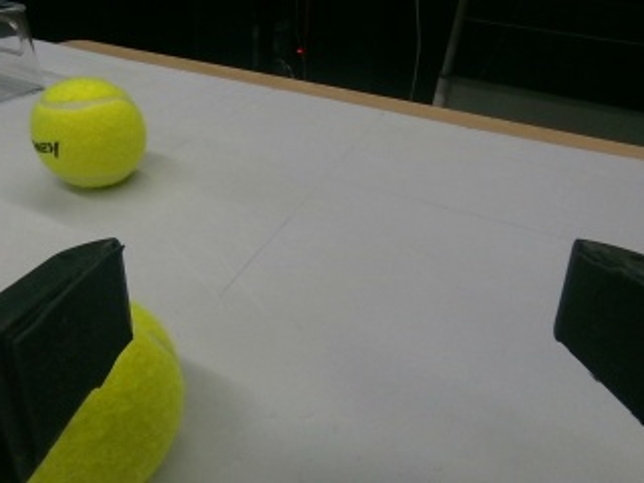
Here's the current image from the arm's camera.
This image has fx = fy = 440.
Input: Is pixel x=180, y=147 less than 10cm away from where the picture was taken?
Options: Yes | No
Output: No
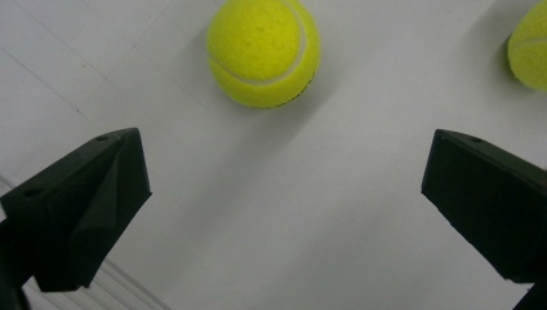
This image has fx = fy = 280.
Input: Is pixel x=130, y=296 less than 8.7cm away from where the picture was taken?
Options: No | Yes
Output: No
